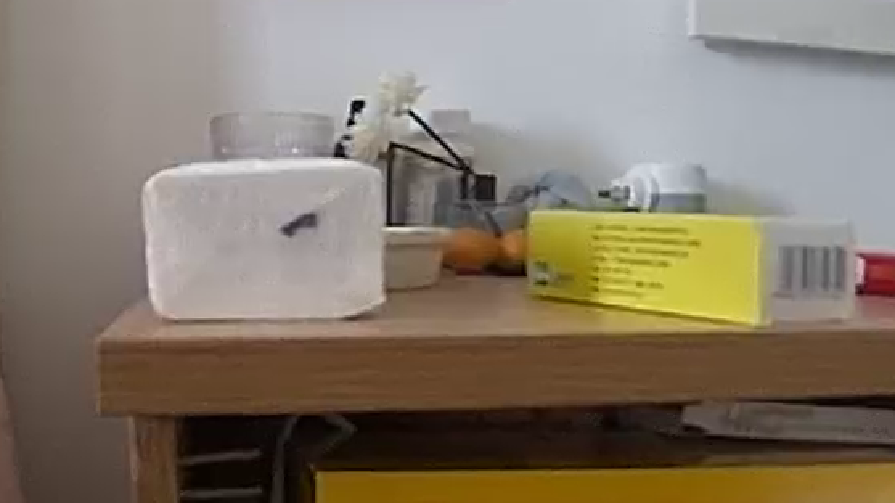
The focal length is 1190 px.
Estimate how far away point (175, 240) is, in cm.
42.1
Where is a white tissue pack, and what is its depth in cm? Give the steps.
Pixel: (241, 235)
Opposite edges: (145, 242), (383, 238)
Span in pixels = sqrt((383 - 145)^2 + (242 - 238)^2) = 238 px
Actual span ≈ 9.0 cm
Depth = focal length * actual span / span in pixels = 1190 * 9.0 / 238 = 45.0 cm
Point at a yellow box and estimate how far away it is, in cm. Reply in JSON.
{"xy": [741, 272], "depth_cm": 44.7}
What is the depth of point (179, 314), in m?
0.422
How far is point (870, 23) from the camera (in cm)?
90.8
